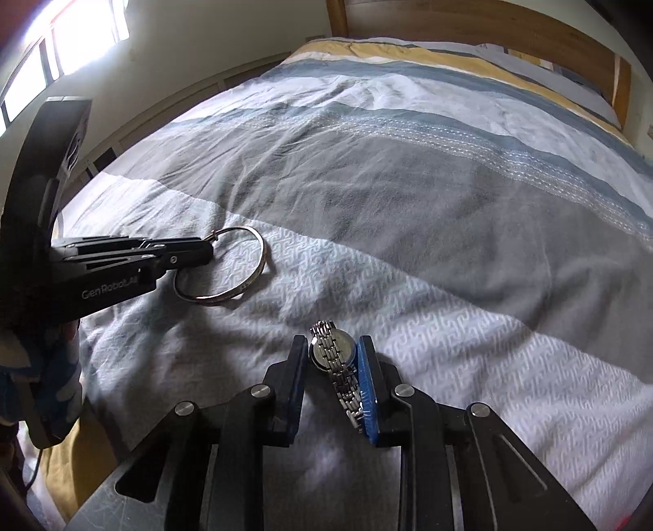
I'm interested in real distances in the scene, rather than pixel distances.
point-to-point distance point <471, 398>–point <323, 186>	7 in
depth to point <471, 398>	4 in
range to point <401, 104>	12 in
measured depth of point <515, 264>	5 in
distant one of point <430, 113>, point <401, 88>	Point <401, 88>
point <226, 319> to point <401, 104> dist	15 in
